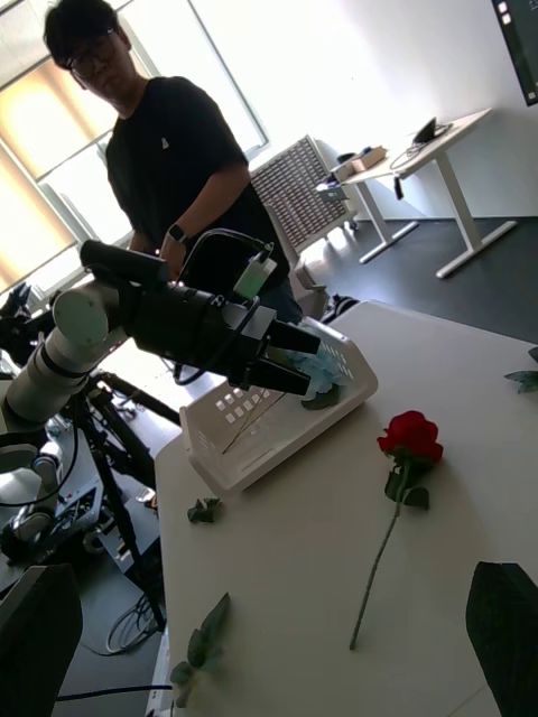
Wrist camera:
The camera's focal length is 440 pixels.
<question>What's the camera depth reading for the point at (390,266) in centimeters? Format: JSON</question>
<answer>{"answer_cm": 331}</answer>
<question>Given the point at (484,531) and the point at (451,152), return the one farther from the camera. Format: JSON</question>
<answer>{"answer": "point at (451,152)"}</answer>
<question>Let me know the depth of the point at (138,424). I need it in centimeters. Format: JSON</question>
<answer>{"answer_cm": 356}</answer>
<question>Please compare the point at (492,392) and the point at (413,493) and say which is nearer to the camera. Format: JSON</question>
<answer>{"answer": "point at (413,493)"}</answer>
